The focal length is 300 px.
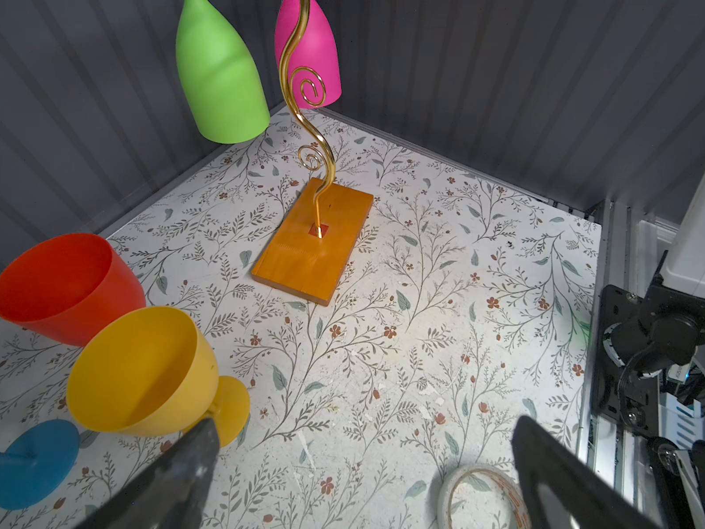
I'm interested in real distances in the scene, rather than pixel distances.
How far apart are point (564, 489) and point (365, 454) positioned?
0.995 feet

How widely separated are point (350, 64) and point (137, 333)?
0.659 m

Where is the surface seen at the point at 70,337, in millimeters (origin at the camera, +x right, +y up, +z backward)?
(-239, -58, -261)

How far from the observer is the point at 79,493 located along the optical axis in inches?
12.25

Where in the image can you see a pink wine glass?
(307, 45)

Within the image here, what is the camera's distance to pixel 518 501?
295 mm

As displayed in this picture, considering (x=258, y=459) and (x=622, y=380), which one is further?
(x=622, y=380)

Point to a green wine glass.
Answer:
[220, 77]

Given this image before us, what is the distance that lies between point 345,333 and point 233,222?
0.878ft

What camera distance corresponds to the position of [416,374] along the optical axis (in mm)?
378

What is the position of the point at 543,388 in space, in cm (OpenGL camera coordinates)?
(24.5, -14.9, -37.1)

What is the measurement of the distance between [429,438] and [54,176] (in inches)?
23.72

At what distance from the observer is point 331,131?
0.661 metres

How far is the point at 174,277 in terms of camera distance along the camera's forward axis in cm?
45.0

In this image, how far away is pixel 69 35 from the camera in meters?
0.389

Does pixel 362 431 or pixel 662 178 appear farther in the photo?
pixel 662 178

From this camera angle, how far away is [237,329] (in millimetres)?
408

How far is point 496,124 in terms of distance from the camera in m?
0.582

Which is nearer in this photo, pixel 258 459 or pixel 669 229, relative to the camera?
pixel 258 459
